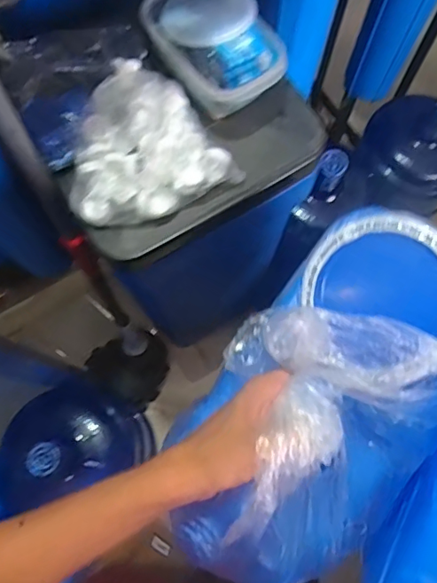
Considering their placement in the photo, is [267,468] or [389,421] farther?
[389,421]

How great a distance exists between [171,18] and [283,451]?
0.499 metres

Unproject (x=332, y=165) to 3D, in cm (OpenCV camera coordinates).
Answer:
(21.7, -23.8, 97.4)

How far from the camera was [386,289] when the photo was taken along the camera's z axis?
1.205 feet

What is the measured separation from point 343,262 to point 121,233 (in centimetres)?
31.5

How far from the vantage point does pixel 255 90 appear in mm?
615

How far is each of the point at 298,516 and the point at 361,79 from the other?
2.876 feet

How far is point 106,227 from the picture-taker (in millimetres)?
618

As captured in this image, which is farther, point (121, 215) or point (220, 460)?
point (121, 215)

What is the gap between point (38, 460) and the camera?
82.6 centimetres

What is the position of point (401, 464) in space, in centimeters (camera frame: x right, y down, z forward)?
(14.6, 13.8, 40.5)

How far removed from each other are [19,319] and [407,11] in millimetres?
1108

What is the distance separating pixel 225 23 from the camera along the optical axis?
593mm

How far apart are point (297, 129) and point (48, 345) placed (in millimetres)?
983

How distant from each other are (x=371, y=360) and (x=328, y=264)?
81mm

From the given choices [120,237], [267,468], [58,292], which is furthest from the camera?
[58,292]

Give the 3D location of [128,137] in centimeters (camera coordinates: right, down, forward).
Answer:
(-10.7, -18.2, 61.8)

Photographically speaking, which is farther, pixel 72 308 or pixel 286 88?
pixel 72 308

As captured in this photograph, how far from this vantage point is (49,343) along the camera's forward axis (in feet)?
4.553

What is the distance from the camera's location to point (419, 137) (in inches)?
42.82

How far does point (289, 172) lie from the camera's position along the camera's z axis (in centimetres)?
65.1

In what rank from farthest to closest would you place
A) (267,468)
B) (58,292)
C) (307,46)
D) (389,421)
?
1. (58,292)
2. (307,46)
3. (389,421)
4. (267,468)

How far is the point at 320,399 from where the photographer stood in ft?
1.183
